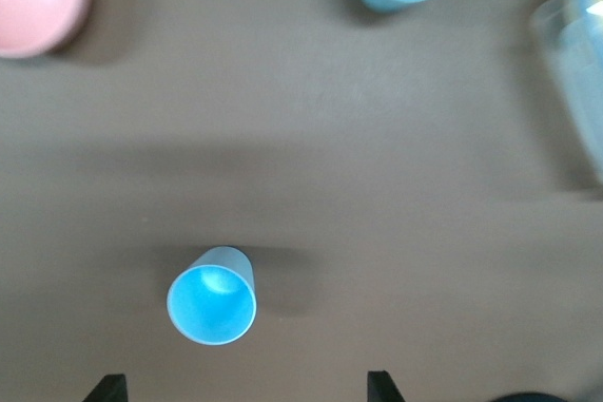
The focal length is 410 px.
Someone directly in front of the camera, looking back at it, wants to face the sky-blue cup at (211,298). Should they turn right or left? right
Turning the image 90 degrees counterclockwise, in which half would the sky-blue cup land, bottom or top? bottom
